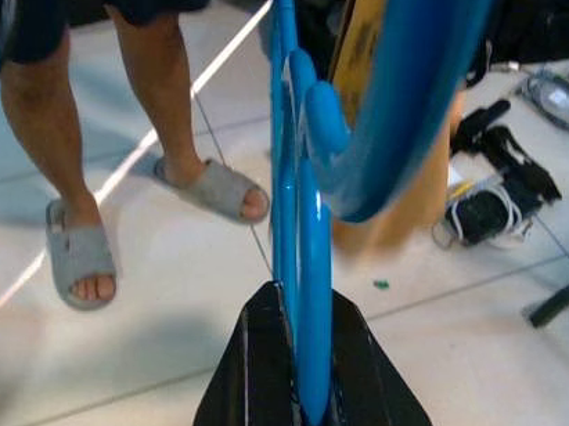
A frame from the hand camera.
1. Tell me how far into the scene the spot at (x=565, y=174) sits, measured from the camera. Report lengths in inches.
The spot at (x=565, y=174) sits about 45.8 in away.
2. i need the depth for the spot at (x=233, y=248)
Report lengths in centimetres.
I'd say 105.3 cm.
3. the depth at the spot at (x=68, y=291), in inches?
37.3 in from the camera.
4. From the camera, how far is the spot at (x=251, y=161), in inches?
I'd estimate 46.1 in.
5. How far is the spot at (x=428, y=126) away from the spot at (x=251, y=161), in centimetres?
111.0 cm or so.
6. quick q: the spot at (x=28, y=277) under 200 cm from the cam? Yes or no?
yes
